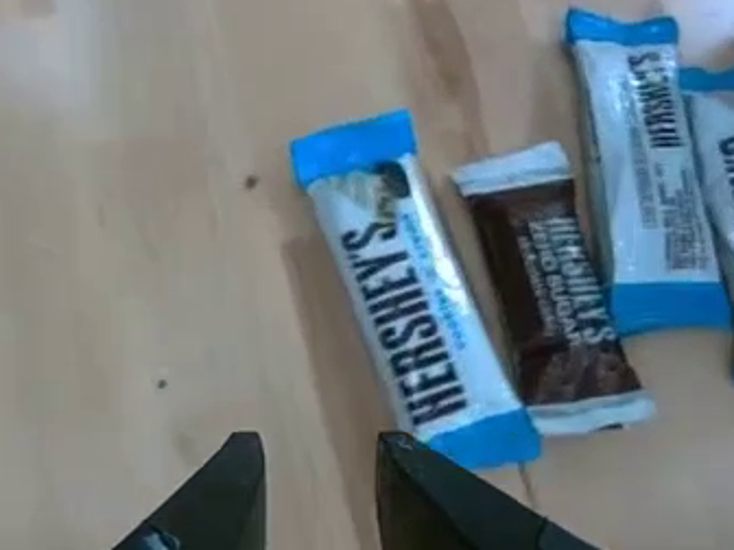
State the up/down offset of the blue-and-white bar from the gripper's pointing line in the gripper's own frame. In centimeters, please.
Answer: 0.8 centimeters up
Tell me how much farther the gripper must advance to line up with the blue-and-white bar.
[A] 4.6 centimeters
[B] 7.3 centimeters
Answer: B
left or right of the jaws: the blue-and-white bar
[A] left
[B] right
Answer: B
